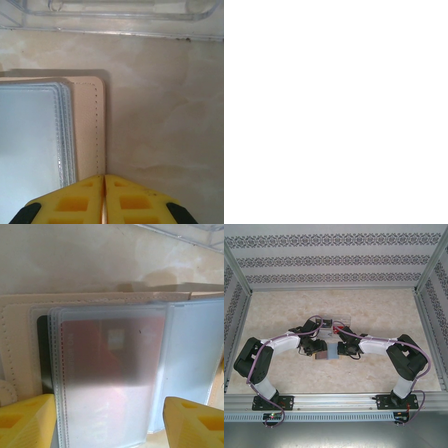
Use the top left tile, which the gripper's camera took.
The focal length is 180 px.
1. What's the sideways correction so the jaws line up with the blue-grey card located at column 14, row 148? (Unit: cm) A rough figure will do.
Left: 5 centimeters.
